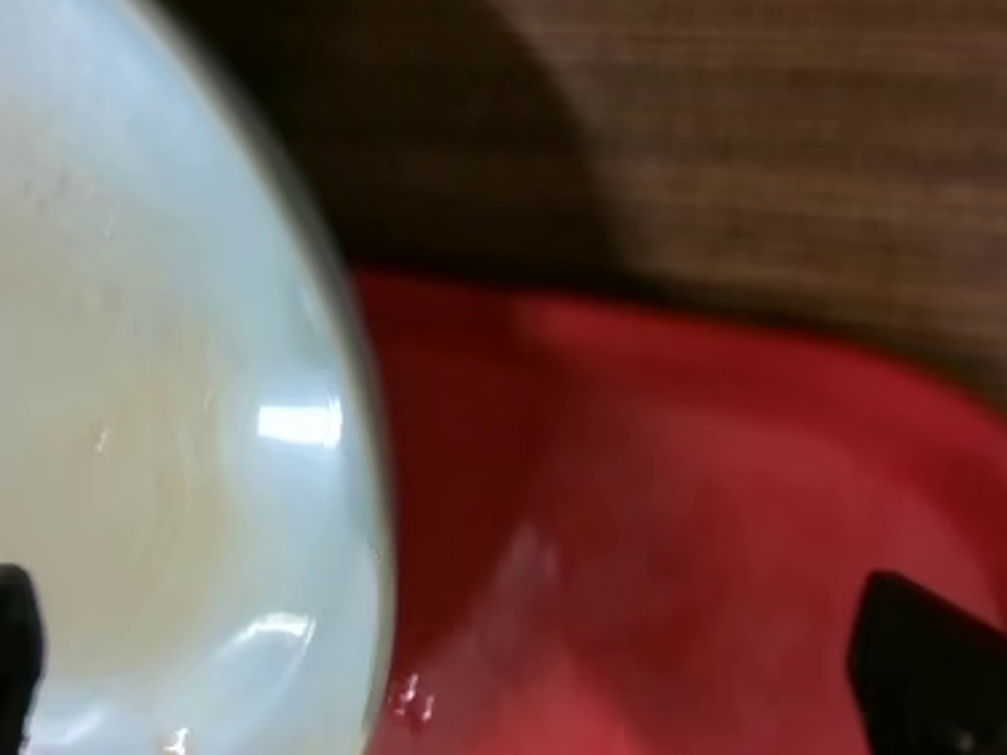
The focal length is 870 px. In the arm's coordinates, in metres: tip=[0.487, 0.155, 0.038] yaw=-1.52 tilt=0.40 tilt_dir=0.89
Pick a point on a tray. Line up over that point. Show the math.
Tray: pixel (748, 536)
Going straight down, the gripper lands at: (522, 481)
Error right in the image ≈ 0.033 m
Error up in the image ≈ -0.005 m
Image right, in the arm's axes = (cos(yaw), sin(yaw)) = (cos(-1.52), sin(-1.52)) = (0.051, -0.999)
Image up, in the arm's axes = (-sin(yaw), cos(yaw)) = (0.999, 0.051)
Move = error right × image right + error up × image up = 0.033 × (0.051, -0.999) + (-0.005) × (0.999, 0.051) = (-0.003, -0.033) m
Goal = tip + move = (0.487, 0.155) + (-0.003, -0.033) = (0.484, 0.122) m
Distance to move = √((-0.003)² + (-0.033)²) = 0.033 m
Lined up already (within 0.02 m)? 0.033 ≥ 0.02, so no
